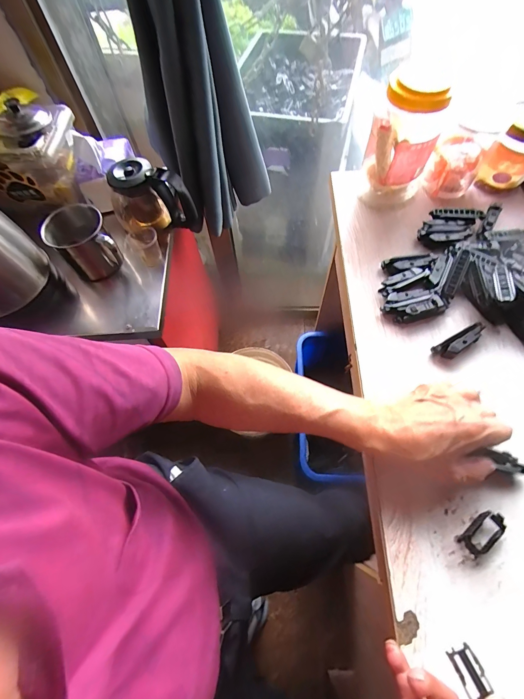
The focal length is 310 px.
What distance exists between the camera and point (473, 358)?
416mm

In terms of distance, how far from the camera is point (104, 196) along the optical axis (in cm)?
58.8

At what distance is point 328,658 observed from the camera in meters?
0.843

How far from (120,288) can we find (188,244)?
779 millimetres

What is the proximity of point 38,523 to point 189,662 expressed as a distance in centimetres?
21.8

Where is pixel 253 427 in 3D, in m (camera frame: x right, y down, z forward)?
(-0.009, 0.089, 0.361)

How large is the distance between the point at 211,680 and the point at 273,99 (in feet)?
4.878

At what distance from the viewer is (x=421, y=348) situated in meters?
0.427

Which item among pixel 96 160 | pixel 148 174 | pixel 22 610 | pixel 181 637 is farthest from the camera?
pixel 96 160

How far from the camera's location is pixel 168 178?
1.703ft

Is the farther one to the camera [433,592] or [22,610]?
[433,592]

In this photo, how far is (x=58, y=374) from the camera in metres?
0.239

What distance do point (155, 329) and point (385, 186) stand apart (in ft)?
1.458

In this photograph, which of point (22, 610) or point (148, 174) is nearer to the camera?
point (22, 610)

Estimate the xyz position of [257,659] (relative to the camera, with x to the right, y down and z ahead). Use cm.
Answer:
(-1.3, 85.7, 87.0)

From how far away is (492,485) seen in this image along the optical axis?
0.350 m

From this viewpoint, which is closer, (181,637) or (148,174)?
(181,637)

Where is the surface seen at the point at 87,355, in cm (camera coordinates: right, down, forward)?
(-14.8, 0.5, 26.6)

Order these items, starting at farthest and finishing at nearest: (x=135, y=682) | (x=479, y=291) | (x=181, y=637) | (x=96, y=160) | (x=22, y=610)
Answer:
(x=96, y=160)
(x=479, y=291)
(x=181, y=637)
(x=135, y=682)
(x=22, y=610)

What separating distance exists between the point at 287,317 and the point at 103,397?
1122mm

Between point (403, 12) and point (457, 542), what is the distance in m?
2.229

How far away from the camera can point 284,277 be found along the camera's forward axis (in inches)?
59.51

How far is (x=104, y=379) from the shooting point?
0.865ft
